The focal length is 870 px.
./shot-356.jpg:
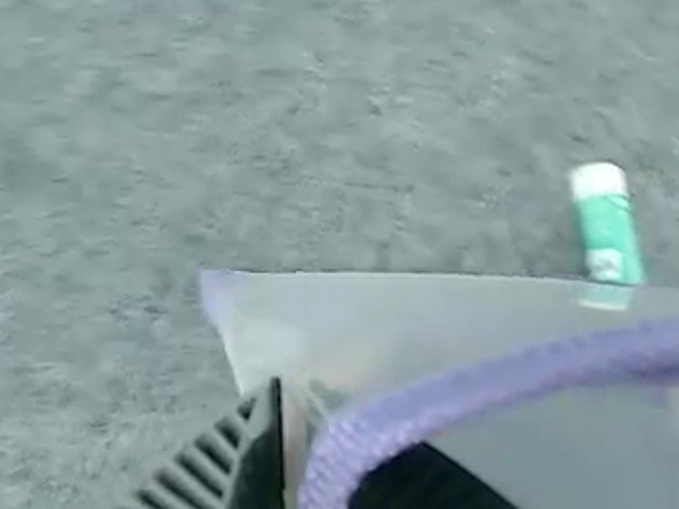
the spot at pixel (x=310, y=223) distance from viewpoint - 32.2 cm.
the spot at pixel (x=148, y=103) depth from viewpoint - 33.1 cm.
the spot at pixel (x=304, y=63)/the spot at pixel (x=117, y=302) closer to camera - The spot at pixel (x=117, y=302).
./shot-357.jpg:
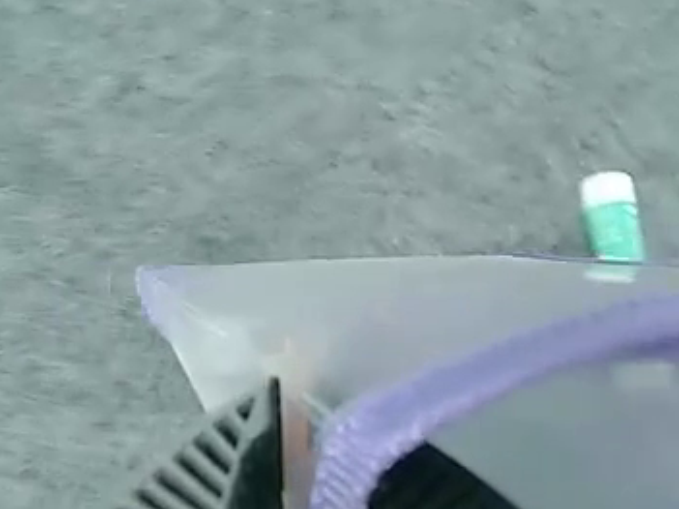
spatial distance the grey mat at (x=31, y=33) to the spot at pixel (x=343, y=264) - 16.3 cm.
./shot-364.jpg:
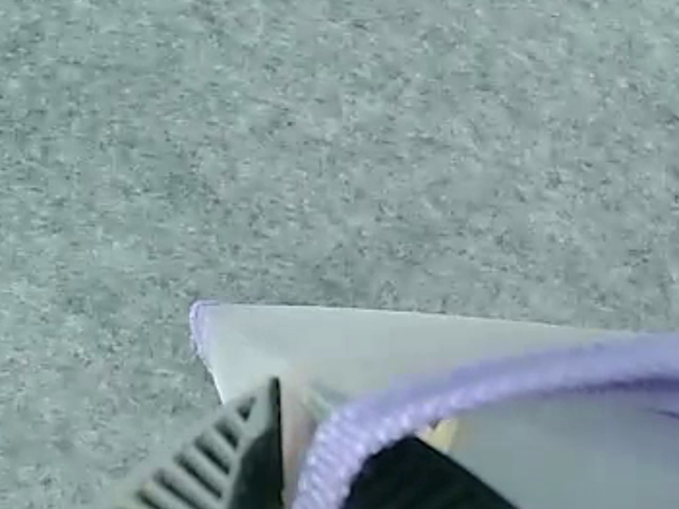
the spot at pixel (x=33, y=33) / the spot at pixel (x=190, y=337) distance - 13.8 cm.
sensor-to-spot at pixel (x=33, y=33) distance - 34.4 cm.
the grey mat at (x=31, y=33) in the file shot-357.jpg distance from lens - 33.9 cm.
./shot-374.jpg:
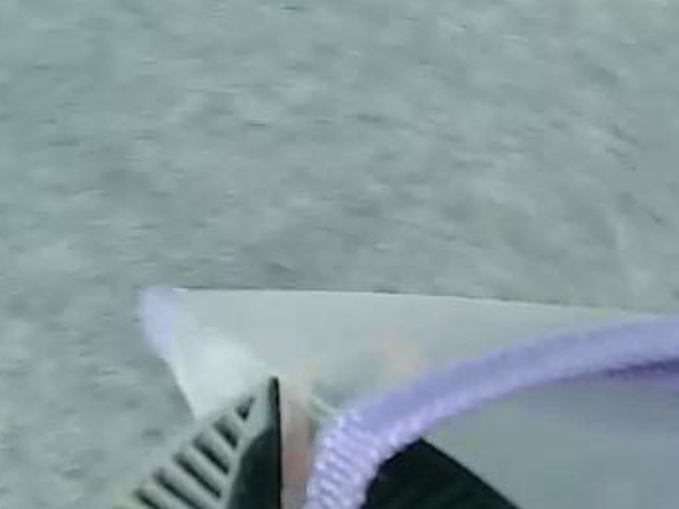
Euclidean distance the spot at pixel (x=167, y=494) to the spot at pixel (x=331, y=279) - 22.0 cm.
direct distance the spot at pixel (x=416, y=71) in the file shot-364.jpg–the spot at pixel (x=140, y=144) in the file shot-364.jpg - 12.0 cm.
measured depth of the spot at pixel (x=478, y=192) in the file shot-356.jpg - 33.9 cm.
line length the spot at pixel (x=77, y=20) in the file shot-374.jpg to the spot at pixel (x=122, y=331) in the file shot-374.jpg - 13.1 cm.
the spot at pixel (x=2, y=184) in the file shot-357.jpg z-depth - 31.3 cm.
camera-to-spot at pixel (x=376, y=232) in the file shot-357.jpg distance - 32.8 cm.
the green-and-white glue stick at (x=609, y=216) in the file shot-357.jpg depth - 33.2 cm.
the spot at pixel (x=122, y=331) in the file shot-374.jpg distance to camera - 30.1 cm.
